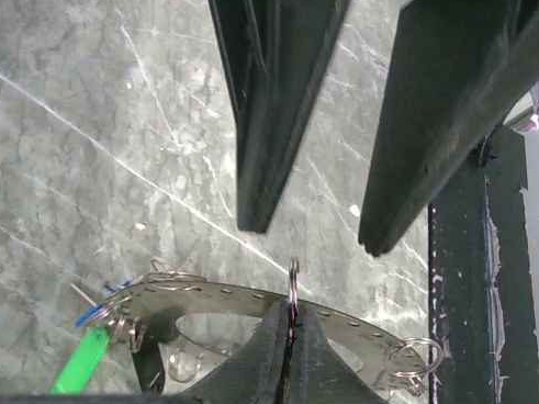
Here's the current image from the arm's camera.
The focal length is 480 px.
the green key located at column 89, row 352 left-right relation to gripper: Left.
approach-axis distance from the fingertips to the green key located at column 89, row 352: 0.035 metres.
